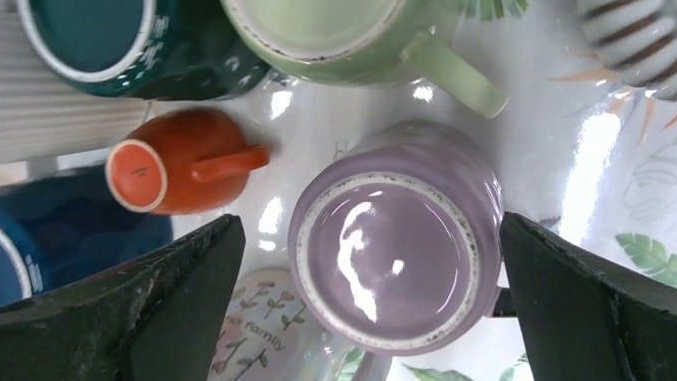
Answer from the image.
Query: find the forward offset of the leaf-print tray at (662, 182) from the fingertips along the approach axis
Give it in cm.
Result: roughly 5.0 cm
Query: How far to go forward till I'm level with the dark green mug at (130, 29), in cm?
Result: roughly 7.0 cm
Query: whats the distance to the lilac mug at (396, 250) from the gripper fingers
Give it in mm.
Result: roughly 18 mm
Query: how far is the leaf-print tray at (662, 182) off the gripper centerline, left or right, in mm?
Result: 143 mm to the right
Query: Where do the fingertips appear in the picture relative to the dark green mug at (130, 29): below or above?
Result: below
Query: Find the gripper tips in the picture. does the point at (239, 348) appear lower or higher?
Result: lower
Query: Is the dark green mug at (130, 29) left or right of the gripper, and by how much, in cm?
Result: 9.6 cm to the left
